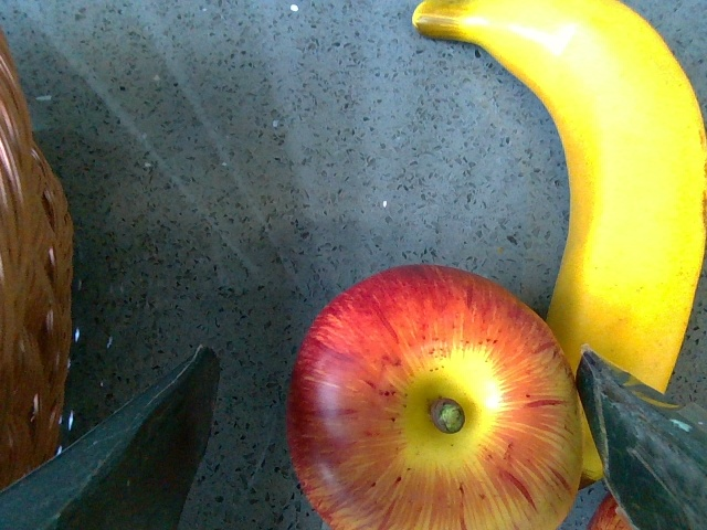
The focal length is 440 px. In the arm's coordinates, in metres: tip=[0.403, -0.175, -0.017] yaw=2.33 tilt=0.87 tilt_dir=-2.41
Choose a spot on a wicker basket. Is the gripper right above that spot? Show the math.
Wicker basket: pixel (23, 201)
Spot straight below the gripper: (391, 364)
Error right in the image ~ -0.085 m
Error up in the image ~ 0.032 m
Image right, in the arm's axes = (cos(yaw), sin(yaw)) = (cos(2.33), sin(2.33)) = (-0.688, 0.725)
Image up, in the arm's axes = (-sin(yaw), cos(yaw)) = (-0.725, -0.688)
Move = error right * image right + error up * image up = -0.085 * (-0.688, 0.725) + 0.032 * (-0.725, -0.688) = (0.035, -0.084) m
Target = tip + move = (0.403, -0.175) + (0.035, -0.084) = (0.438, -0.259) m
Length of the move = sqrt(0.035**2 + (-0.084)**2) = 0.091 m
Lined up (within 0.02 m)? 0.091 >= 0.02, so no
